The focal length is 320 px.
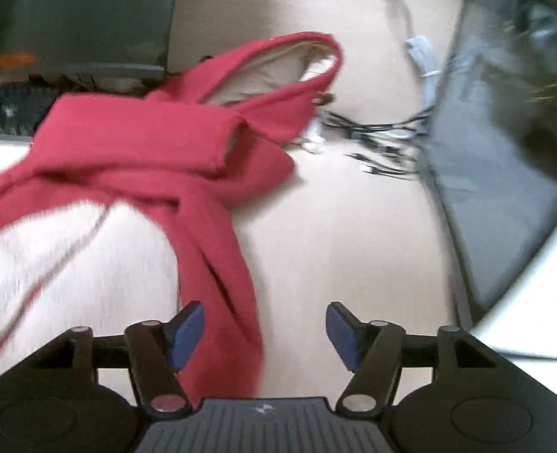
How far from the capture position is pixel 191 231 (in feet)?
0.829

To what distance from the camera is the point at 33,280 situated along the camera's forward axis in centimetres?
19.2

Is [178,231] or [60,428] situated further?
[178,231]

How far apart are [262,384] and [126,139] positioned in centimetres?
24.9

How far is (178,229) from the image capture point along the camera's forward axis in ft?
0.840

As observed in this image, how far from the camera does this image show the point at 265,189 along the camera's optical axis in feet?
1.089

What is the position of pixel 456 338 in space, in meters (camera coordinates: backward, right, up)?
(-0.082, 0.053, -0.033)

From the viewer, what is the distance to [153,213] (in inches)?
10.65

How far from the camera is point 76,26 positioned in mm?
319

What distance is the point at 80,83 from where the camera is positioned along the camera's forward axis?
1.445 ft

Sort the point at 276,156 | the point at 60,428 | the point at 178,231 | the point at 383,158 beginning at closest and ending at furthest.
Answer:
the point at 60,428, the point at 178,231, the point at 276,156, the point at 383,158

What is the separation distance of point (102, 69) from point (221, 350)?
0.383 meters

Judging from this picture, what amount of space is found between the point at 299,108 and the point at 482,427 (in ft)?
1.376

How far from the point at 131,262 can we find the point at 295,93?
0.974 feet

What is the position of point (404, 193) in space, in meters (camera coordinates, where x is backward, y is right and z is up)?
(-0.426, 0.175, 0.046)

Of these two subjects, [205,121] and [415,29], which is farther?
[415,29]

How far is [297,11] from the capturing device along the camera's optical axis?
470mm

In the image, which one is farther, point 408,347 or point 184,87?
point 184,87

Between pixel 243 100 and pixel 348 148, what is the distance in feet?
0.609

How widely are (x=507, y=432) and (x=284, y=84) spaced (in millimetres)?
447

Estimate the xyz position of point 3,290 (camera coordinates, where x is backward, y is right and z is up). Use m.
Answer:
(-0.177, -0.206, -0.047)

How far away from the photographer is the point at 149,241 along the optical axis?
0.246 meters

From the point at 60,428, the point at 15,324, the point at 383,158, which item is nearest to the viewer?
the point at 60,428
